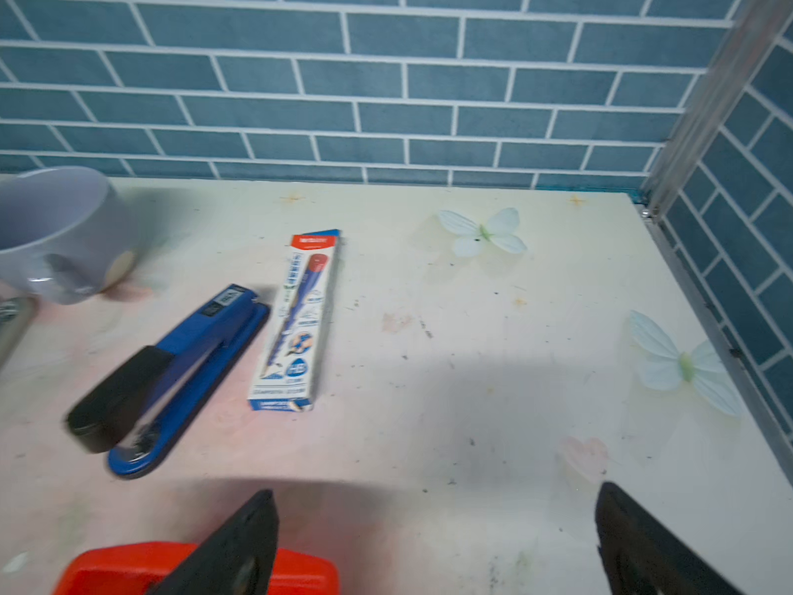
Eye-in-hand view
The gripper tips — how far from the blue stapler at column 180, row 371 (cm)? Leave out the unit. 24.4
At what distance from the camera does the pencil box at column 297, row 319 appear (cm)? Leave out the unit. 30.7
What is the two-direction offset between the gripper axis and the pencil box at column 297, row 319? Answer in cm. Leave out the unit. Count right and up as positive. [-11.9, -5.9]
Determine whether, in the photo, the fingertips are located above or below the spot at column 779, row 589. above
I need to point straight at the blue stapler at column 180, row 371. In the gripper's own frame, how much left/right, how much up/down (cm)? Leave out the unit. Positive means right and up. [-18.6, -6.5]
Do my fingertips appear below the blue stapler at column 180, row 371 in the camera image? yes
